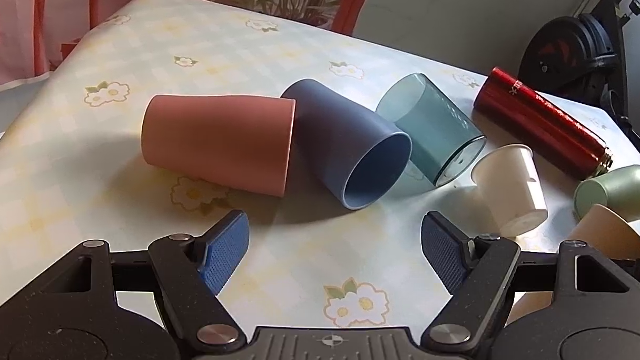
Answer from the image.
Sorting detections by x ascending, would the green cup seen at (626,191) come before or after an object sitting exactly at the image centre? -> After.
If the arm on the image's left takes whichever of the two is further left, which does it take, the pinkish-tan cup seen at (234,140) or the green cup seen at (626,191)? -> The pinkish-tan cup.
